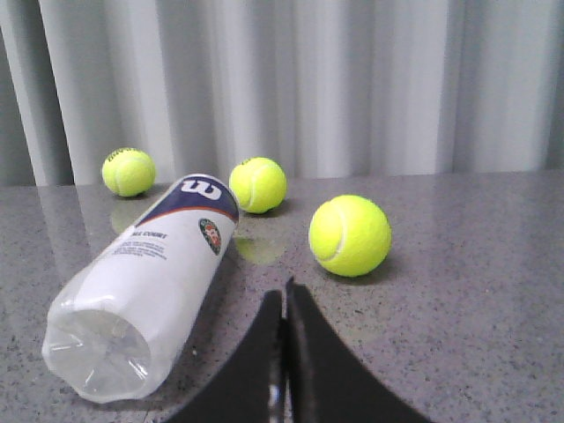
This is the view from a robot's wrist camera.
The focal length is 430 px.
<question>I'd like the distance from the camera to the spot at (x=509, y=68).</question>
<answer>61.7 cm</answer>
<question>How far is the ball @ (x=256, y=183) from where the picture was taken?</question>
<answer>48.6 cm</answer>
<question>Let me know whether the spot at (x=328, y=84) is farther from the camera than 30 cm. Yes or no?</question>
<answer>yes</answer>
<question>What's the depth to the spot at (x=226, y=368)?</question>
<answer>7.7 cm</answer>
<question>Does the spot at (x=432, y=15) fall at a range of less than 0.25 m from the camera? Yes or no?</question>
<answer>no</answer>
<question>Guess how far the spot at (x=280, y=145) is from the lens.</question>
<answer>68.3 cm</answer>
